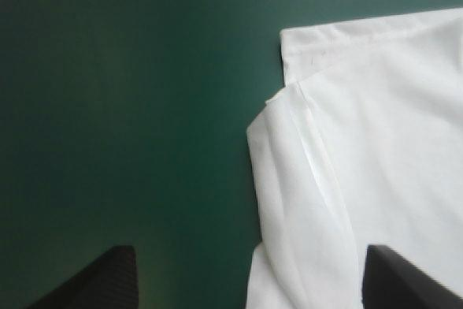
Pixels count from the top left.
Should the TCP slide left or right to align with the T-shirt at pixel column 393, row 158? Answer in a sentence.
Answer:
I'm going with right.
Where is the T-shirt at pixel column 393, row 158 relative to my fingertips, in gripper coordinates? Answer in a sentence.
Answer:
It's 11.8 cm to the right, 3.2 cm down and 20.0 cm forward.
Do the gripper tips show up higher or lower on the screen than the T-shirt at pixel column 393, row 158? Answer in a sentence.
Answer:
The gripper tips are lower in the image.
